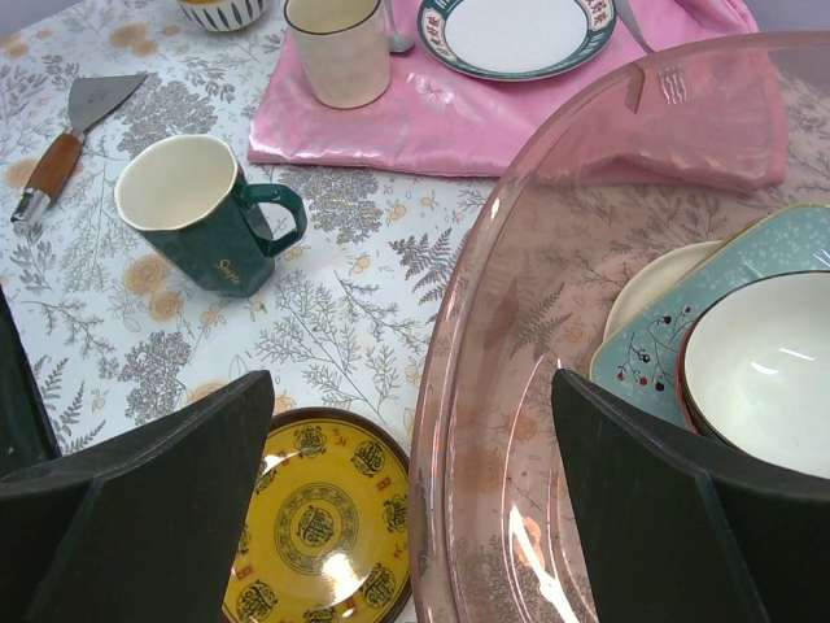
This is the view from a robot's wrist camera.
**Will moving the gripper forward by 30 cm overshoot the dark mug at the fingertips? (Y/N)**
Y

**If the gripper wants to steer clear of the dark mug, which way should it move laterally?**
right

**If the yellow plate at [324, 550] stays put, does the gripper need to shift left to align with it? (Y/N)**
Y

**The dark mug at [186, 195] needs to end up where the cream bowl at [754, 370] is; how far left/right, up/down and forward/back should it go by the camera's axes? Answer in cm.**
33.1 to the right, then 11.0 down, then 7.6 back

